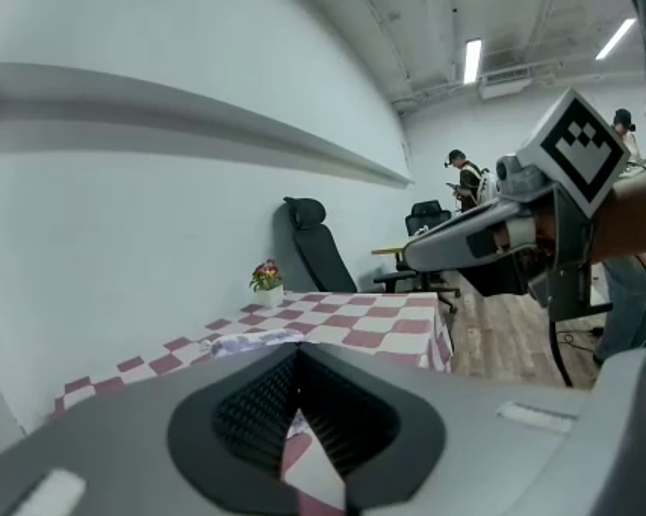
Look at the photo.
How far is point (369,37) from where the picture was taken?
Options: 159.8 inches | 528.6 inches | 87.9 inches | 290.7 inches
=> 87.9 inches
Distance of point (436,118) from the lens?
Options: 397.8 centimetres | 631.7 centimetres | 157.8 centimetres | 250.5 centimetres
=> 397.8 centimetres
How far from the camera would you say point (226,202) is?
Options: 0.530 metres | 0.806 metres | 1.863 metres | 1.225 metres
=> 0.806 metres
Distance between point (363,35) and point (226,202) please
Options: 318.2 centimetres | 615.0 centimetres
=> 318.2 centimetres
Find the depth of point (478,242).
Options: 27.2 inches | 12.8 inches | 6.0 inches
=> 6.0 inches
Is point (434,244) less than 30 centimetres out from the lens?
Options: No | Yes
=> Yes
